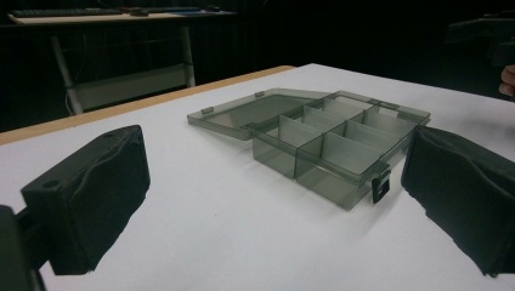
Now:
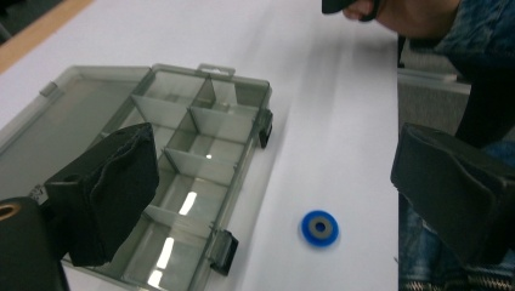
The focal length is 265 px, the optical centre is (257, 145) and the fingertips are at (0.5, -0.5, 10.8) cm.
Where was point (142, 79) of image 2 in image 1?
[320, 99]
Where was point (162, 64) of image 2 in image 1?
[345, 92]
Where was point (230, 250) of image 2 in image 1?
[384, 185]
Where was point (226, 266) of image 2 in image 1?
[378, 196]
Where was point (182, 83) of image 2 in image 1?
[355, 104]
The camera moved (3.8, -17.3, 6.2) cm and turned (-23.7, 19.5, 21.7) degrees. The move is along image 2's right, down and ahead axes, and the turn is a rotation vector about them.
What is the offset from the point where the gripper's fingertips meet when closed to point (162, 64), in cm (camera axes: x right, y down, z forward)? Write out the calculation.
Same point in image 1: (345, 92)
Lens distortion: small
Corrected for the turn = (345, 92) rotated by (23.7, -19.5, -21.7) degrees = (208, -51)
Parallax in y = -51 - 64 = -115 px
Pixels from centre = -51 - 145 = -196 px
Depth = (focal length · move down - pixels from centre · move ahead) / parallax = (265 · (-17.3) - (-196) · 6.2) / (-115) = (-4584.5 - (-1215.2)) / (-115) = -3369.3 / (-115) = 29.3 cm
Right of the camera ≈ -10.6 cm
Down from the camera ≈ -9.0 cm
From the fingertips = (right, down, depth) - fingertips = (-10.6, -9.0, 29.3) - (0.5, -0.5, 10.8) = (-11.1, -8.5, 18.5) cm
Is that point where the fingertips would close? no
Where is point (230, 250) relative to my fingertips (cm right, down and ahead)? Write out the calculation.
Same point in image 1: (384, 185)
Lens distortion: small
Corrected for the turn = (384, 185) rotated by (23.7, -19.5, -21.7) degrees = (275, 45)
Parallax in y = 45 - 250 = -205 px
Pixels from centre = 45 - 145 = -100 px
Depth = (focal length · move down - pixels from centre · move ahead) / parallax = (265 · (-17.3) - (-100) · 6.2) / (-205) = (-4584.5 - (-620)) / (-205) = -3964.5 / (-205) = 19.3 cm
Right of the camera = (x - centre x) · depth / focal length = (230 - 257) · 19.3 / 265 = -2.0 cm
Down from the camera = (y - centre y) · depth / focal length = (250 - 145) · 19.3 / 265 = 7.6 cm
From the fingertips = (right, down, depth) - fingertips = (-2.0, 7.6, 19.3) - (0.5, -0.5, 10.8) = (-2.5, 8.1, 8.5) cm
Is that point where the fingertips would close? no
